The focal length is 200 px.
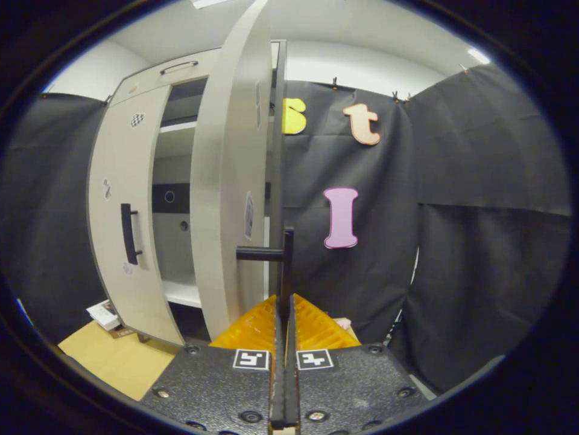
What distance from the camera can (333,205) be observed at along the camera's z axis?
905 millimetres

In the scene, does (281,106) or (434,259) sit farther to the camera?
(434,259)

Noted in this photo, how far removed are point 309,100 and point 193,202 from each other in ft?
3.572

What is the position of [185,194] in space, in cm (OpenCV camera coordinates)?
(-39.6, -10.0, 65.7)

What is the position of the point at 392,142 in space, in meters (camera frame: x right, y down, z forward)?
(0.563, -0.465, 0.873)

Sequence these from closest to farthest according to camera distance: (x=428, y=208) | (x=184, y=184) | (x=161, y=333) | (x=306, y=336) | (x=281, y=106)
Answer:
1. (x=306, y=336)
2. (x=281, y=106)
3. (x=161, y=333)
4. (x=184, y=184)
5. (x=428, y=208)

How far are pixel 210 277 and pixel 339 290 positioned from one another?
1031 mm

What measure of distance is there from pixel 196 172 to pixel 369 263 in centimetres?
103.2

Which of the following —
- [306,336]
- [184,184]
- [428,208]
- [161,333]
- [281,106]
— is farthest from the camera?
[428,208]

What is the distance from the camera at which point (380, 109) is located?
34.04 inches

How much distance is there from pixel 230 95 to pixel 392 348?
1.620 metres

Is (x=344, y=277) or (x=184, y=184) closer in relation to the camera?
(x=184, y=184)

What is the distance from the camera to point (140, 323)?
378 mm

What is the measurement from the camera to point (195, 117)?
0.600 m

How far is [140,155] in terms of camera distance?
30.9 centimetres

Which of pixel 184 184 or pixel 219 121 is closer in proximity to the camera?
pixel 219 121

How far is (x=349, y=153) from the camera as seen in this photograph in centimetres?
89.3

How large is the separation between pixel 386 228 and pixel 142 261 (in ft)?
3.375

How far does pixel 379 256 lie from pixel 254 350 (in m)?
1.017

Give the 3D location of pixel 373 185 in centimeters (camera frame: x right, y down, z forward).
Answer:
(41.9, -18.4, 89.4)

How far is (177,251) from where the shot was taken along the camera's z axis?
679 mm

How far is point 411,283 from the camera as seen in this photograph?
3.007ft

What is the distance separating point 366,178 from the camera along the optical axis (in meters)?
0.890
